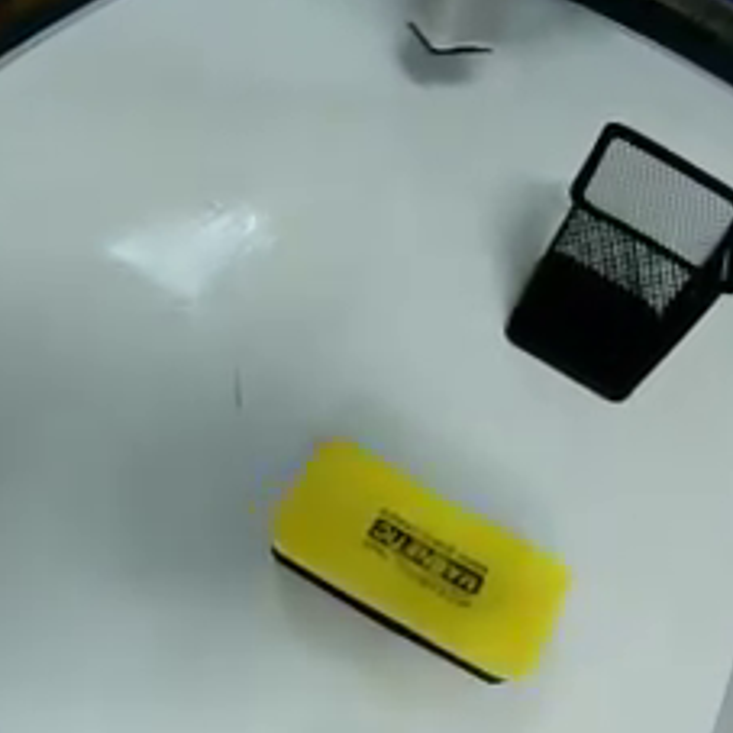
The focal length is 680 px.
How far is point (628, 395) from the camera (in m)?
0.320
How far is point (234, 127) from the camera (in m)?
0.378
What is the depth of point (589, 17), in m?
0.546
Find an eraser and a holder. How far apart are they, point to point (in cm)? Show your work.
Eraser: at (421, 560), depth ≈ 24.3 cm
Holder: at (624, 259), depth ≈ 25.8 cm
Gap in the image plane ≈ 14.3 cm
Depth gap = 25.8 - 24.3 = 1.5 cm
Distance = √(gap in the image plane² + depth gap²) = √(14.3² + 1.5²) = 14.4 cm
